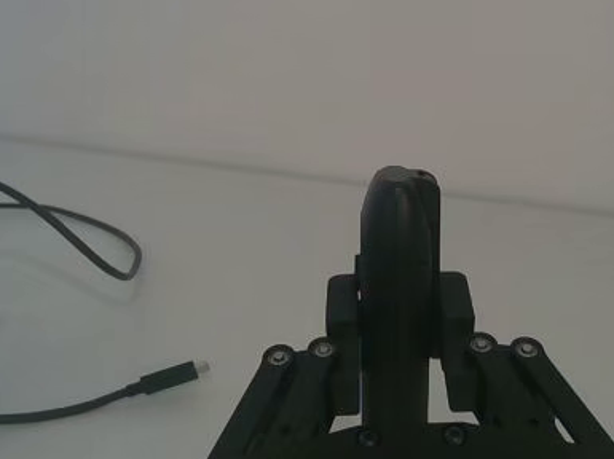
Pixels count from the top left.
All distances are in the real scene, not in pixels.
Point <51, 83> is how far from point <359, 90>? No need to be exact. 330 millimeters.
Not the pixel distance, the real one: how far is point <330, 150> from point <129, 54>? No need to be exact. 218 millimeters.
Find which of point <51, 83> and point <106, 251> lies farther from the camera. Point <51, 83>.
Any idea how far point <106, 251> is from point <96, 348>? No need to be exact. 108 millimeters.
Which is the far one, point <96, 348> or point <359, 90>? Point <359, 90>.
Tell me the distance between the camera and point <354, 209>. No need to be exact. 553 millimeters.
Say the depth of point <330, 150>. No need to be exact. 615 millimeters.
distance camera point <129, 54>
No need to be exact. 622 millimeters.
